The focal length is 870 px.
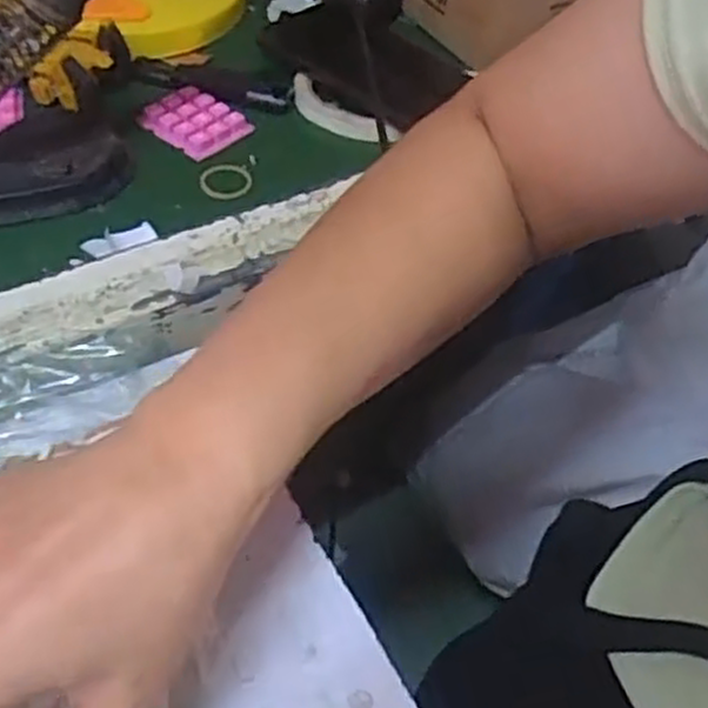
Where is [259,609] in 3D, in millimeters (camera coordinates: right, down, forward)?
(-38, 100, 350)

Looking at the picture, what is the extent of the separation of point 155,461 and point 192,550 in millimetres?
29

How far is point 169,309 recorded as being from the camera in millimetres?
437

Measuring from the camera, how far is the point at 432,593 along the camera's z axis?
987 millimetres

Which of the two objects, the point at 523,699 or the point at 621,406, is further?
the point at 621,406

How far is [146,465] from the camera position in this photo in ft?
0.873

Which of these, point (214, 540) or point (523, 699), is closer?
point (214, 540)

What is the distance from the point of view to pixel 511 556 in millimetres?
943

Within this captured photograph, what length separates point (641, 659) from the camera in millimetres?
383

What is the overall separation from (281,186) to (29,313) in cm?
17.1

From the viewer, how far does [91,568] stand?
0.253 m

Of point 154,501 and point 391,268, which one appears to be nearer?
point 154,501

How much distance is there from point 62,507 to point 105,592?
0.091 ft

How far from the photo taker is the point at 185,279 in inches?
17.39

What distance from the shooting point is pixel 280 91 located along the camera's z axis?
572 mm

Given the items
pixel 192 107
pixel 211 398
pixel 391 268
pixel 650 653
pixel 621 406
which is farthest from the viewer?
pixel 621 406

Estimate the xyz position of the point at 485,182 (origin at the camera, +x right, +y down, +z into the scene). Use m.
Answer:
(0.053, -0.070, 0.353)

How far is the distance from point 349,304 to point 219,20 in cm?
37.1

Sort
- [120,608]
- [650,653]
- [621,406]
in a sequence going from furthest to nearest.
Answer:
[621,406] > [650,653] > [120,608]

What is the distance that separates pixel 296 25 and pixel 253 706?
0.458 m

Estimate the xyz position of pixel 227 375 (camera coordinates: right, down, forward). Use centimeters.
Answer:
(-4.2, 0.7, 28.9)

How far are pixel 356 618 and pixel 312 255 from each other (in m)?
0.144

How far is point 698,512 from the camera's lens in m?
0.446
